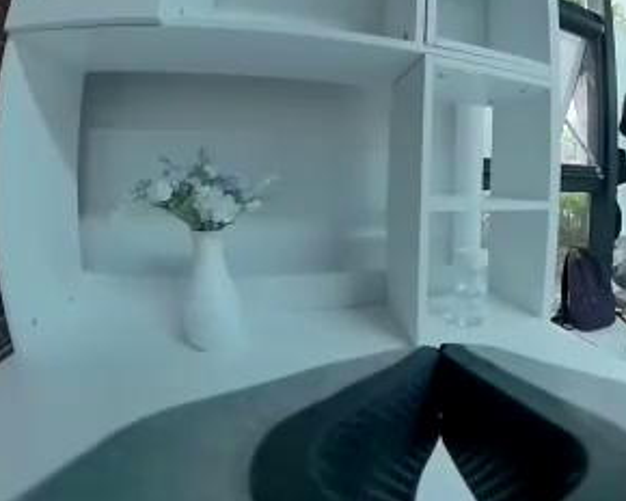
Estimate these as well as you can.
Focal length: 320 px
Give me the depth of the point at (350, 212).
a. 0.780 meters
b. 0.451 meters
a
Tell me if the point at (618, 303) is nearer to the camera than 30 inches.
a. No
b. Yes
a
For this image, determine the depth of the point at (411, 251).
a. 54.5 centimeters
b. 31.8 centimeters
a
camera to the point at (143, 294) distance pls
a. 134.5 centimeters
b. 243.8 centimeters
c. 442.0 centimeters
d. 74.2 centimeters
d
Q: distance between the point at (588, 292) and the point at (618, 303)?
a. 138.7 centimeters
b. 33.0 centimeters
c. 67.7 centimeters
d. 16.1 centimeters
b
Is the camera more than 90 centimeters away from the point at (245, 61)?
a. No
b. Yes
a
